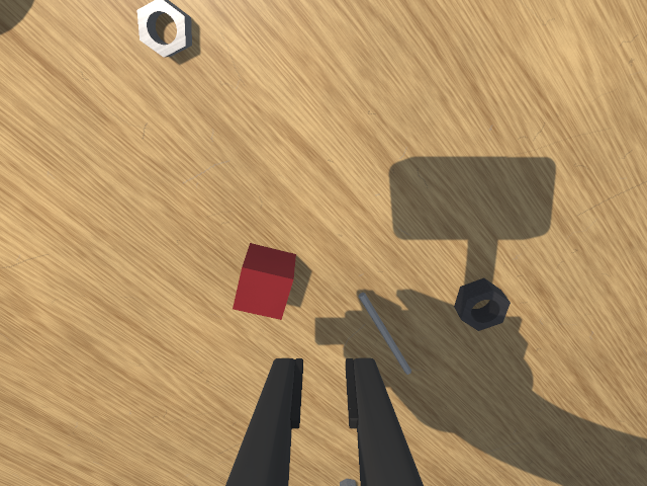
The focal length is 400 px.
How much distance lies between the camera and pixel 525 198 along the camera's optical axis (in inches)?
8.43

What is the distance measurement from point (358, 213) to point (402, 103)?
60 millimetres

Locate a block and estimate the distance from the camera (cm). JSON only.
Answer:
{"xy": [265, 281], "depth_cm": 20.4}

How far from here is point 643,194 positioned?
8.42 inches

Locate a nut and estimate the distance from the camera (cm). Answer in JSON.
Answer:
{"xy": [486, 312], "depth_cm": 24.2}

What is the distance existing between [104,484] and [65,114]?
0.972 feet

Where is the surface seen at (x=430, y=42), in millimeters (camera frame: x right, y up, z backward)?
(48, 91, -179)

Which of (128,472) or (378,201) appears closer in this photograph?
(378,201)

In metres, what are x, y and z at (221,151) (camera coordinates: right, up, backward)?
(-0.051, 0.046, -0.200)

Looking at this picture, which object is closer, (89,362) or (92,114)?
(92,114)

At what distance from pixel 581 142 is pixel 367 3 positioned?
127mm

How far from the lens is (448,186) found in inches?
8.28

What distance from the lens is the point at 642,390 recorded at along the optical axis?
0.926 ft

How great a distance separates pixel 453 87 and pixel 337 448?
0.873ft

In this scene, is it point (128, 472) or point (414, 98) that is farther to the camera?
point (128, 472)

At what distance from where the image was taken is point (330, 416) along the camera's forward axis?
11.44 inches

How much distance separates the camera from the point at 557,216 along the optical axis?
219mm

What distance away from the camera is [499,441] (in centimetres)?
30.6

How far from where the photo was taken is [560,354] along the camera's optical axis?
0.872ft
